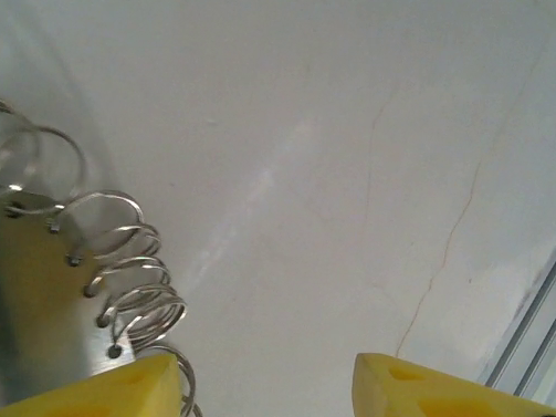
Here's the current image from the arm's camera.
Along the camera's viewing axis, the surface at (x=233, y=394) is 14.9 centimeters out.
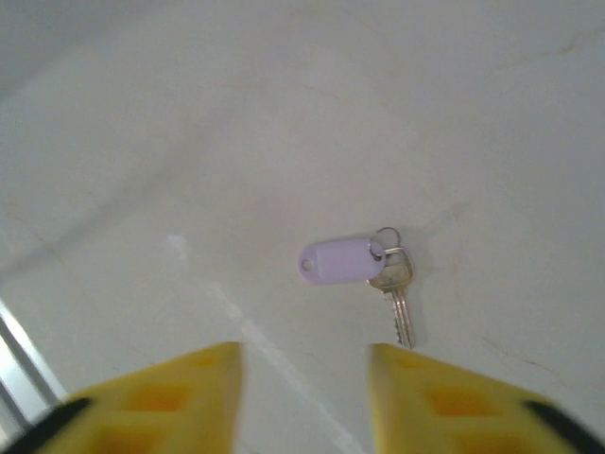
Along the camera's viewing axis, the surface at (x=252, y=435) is 21.1 centimeters out.
